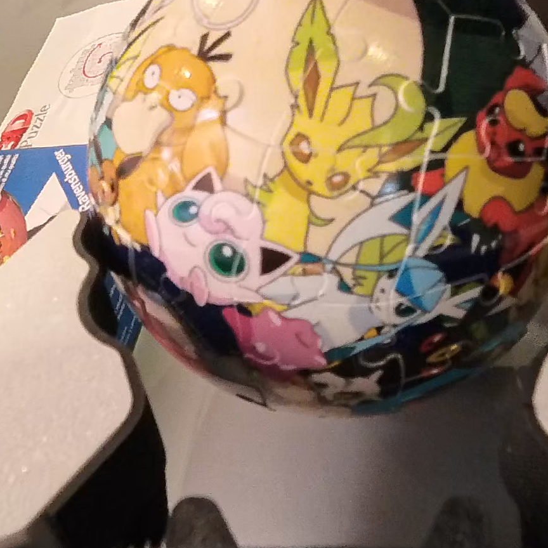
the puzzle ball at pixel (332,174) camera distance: 8.4 cm
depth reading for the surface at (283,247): 8.9 cm
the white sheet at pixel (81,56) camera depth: 37.6 cm
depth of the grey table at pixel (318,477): 17.9 cm
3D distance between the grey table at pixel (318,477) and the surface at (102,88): 13.8 cm
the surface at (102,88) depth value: 11.3 cm
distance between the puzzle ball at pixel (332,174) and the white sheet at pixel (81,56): 35.6 cm
